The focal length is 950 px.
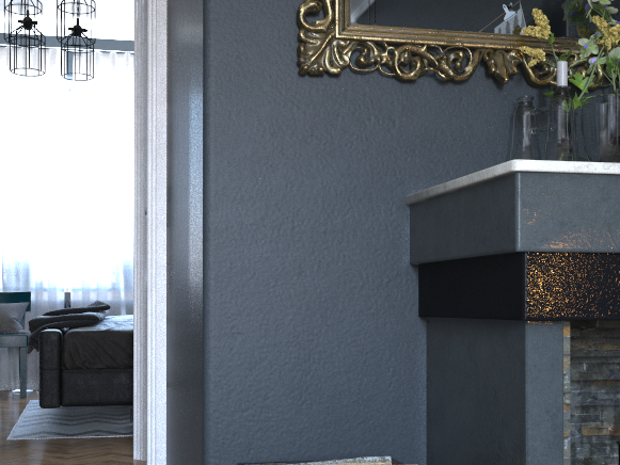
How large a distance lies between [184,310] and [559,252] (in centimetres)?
123

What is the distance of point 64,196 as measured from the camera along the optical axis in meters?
7.75

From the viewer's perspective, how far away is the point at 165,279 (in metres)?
3.31

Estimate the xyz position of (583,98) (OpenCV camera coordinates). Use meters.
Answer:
(0.66, -0.32, 2.32)

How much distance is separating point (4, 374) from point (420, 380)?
5898 mm

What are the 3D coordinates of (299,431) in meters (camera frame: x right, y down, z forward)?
(-0.03, 0.48, 2.27)

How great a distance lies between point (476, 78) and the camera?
2441 millimetres

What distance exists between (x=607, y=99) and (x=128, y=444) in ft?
10.4

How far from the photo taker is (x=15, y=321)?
7245 millimetres

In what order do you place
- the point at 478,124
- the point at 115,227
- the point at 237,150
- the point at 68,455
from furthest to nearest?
the point at 115,227 → the point at 68,455 → the point at 478,124 → the point at 237,150

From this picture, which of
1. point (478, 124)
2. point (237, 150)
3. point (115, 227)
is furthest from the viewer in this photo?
point (115, 227)

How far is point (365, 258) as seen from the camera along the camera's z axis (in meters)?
2.34

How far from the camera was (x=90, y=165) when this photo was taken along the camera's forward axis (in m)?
7.76

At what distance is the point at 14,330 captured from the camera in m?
7.22

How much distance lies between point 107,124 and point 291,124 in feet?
19.0

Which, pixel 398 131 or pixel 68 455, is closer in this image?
pixel 398 131

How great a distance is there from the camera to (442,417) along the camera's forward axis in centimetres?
224

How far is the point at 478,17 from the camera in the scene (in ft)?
7.98

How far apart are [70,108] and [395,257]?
638 cm

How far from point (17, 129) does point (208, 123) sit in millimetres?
5842

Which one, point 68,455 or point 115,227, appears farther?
point 115,227

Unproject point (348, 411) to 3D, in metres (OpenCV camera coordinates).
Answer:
(0.09, 0.44, 2.30)

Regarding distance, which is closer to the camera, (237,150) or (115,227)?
(237,150)
